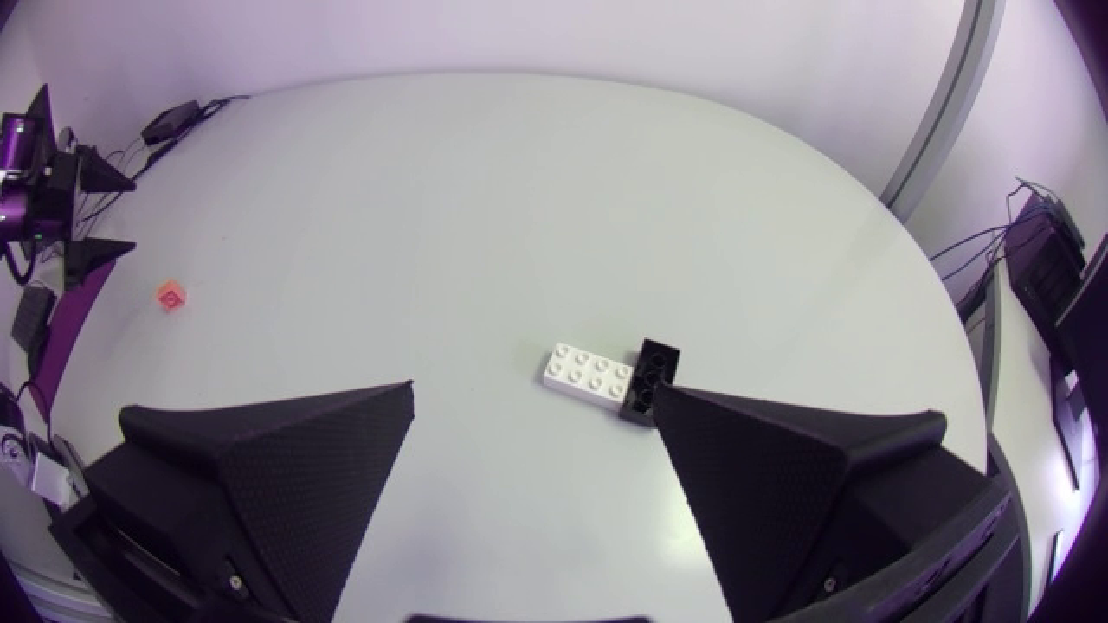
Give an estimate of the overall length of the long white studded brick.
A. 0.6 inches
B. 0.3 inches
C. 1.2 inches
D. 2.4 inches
D
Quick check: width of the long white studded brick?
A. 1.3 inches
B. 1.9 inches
A
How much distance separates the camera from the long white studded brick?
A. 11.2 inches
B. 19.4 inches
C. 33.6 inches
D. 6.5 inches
A
